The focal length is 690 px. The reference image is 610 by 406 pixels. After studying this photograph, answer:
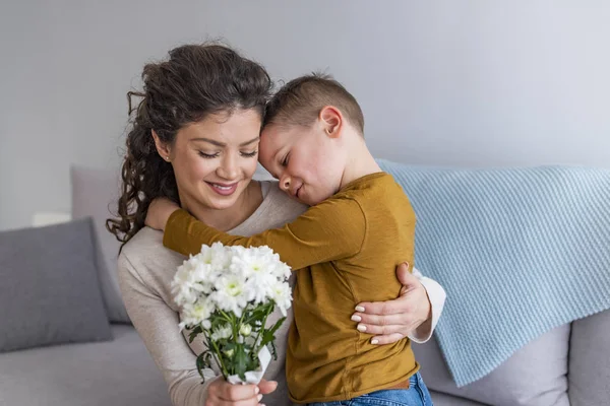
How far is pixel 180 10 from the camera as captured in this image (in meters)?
2.96

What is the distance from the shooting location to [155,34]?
3.06 meters

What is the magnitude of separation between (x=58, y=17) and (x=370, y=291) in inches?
101

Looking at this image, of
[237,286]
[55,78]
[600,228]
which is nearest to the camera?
[237,286]

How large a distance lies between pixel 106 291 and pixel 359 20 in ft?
4.55

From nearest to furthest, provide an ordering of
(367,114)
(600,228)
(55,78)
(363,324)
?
(363,324) < (600,228) < (367,114) < (55,78)

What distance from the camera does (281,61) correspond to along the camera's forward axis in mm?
2711

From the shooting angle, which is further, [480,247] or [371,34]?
[371,34]

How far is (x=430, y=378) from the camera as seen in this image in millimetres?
1949

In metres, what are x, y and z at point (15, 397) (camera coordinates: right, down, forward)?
(-0.86, 0.58, 2.05)

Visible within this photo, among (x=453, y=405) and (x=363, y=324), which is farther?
(x=453, y=405)

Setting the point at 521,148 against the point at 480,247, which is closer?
the point at 480,247

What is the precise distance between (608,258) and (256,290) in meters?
1.10

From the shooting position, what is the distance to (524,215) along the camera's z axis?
6.05ft

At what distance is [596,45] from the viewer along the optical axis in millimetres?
2100

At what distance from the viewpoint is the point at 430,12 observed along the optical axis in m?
2.34

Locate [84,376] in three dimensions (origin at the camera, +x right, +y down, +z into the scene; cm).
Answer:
(-70, 55, 221)

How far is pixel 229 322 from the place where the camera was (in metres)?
1.09

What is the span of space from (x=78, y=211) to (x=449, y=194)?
156 centimetres

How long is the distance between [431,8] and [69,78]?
188 centimetres

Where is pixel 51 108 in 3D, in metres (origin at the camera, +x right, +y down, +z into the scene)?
(-1.26, -0.47, 3.45)

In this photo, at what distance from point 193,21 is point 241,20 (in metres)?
0.26

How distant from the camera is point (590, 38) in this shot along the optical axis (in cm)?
211
